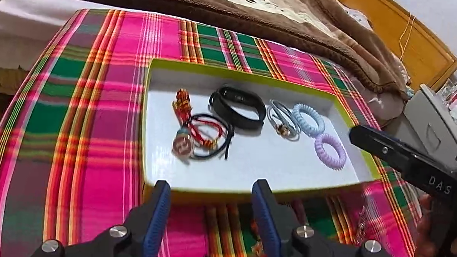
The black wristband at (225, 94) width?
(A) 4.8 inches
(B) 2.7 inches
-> (B)
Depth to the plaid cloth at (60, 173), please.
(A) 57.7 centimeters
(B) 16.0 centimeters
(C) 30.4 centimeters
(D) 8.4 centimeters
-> (B)
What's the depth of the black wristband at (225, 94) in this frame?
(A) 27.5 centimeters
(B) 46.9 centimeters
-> (A)
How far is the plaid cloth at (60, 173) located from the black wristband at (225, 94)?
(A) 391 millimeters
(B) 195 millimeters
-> (B)
